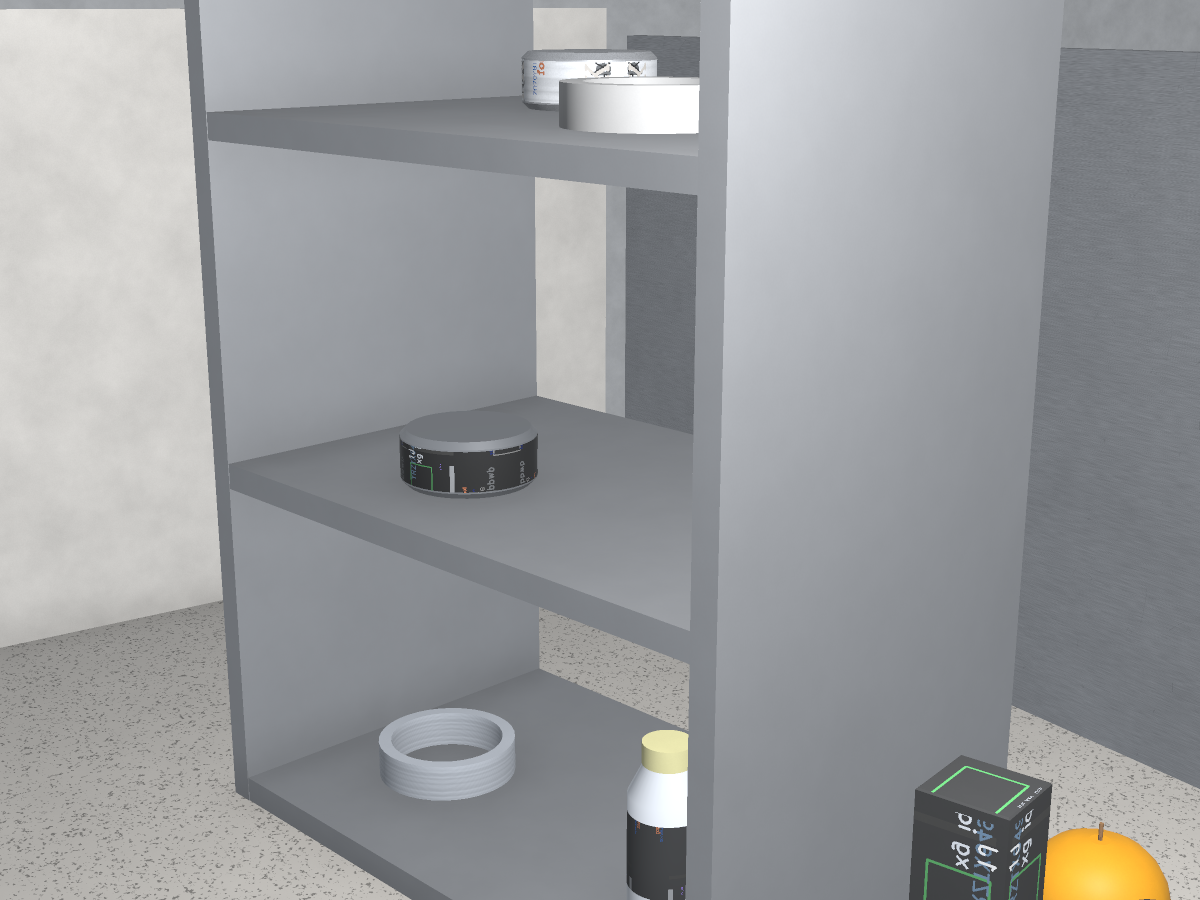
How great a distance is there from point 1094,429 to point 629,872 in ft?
1.705

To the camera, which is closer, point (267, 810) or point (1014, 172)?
point (1014, 172)

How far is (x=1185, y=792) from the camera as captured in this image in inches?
44.02

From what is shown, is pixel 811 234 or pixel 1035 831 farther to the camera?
pixel 811 234

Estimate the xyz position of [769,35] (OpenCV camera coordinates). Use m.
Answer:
(0.073, -0.179, 0.699)

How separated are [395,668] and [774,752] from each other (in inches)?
17.32

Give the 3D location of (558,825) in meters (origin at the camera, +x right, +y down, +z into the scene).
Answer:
(-0.027, 0.241, 1.038)

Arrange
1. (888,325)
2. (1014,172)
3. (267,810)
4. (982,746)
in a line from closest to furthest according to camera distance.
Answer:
1. (888,325)
2. (1014,172)
3. (982,746)
4. (267,810)

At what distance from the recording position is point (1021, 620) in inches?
51.29

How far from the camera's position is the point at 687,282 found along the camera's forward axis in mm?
1595

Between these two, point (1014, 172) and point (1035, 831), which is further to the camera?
point (1014, 172)

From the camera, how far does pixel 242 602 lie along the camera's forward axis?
1.070 m

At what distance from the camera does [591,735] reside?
1165mm

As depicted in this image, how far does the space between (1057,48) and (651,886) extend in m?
0.513

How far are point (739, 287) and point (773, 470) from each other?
0.094 metres

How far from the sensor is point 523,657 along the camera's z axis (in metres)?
1.267

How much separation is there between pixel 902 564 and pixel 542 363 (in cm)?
80.9

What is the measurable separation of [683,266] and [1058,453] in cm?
47.9

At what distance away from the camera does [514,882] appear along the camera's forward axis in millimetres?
971

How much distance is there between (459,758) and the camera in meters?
1.130

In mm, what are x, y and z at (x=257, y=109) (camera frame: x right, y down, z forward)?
(-213, -212, 1007)

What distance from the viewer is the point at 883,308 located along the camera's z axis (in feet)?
2.615

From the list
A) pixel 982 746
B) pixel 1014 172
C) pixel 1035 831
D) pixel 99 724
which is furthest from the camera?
pixel 99 724
